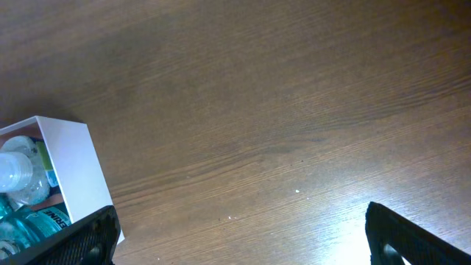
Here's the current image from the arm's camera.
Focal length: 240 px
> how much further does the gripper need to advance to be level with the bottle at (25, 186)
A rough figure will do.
137 mm
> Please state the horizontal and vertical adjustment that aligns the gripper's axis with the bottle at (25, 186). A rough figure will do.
left 229 mm, down 91 mm
